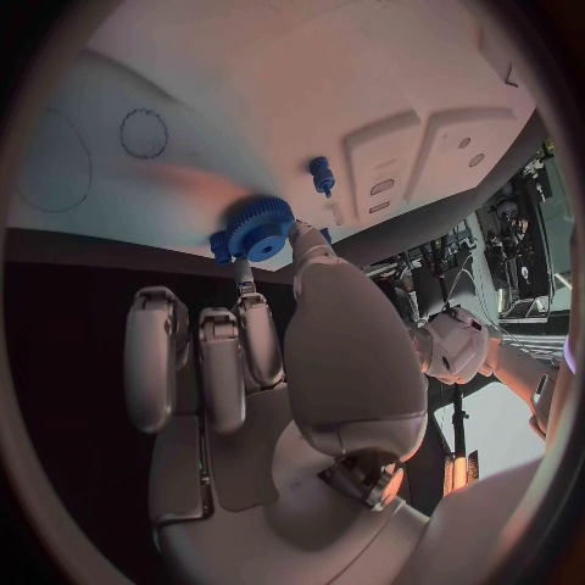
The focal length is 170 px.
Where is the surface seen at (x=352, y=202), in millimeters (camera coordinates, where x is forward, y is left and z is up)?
(150, -65, 73)

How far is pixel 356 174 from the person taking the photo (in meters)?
0.103

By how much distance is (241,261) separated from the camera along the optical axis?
139 mm

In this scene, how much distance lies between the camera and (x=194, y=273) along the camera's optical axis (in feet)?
0.722

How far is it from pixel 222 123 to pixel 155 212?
2.73 inches

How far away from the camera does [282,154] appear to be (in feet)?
0.276

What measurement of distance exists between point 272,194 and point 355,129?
6.8 centimetres

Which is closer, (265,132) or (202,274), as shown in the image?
(265,132)

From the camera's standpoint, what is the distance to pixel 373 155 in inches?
3.36

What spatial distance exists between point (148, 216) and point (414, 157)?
0.679 ft

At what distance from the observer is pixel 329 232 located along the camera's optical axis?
8.17 inches

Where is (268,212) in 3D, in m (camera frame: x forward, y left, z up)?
(0.113, 0.014, 0.046)

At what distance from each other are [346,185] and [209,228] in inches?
4.76

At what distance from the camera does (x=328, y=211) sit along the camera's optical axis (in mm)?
159

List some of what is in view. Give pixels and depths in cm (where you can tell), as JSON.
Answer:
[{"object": "gear", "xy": [258, 227], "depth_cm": 12.2}, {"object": "board", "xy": [243, 73]}]

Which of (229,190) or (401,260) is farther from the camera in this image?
(401,260)

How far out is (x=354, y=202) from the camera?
14.8 centimetres

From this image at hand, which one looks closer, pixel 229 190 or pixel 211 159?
pixel 211 159
